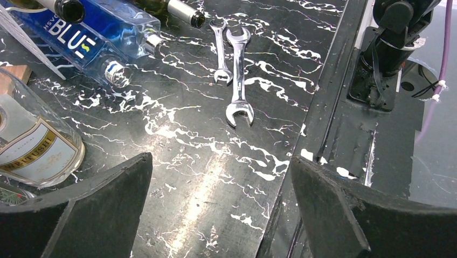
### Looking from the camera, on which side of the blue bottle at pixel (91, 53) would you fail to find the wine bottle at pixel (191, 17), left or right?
left

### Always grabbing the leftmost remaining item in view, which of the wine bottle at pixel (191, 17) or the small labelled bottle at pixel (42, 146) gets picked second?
the wine bottle

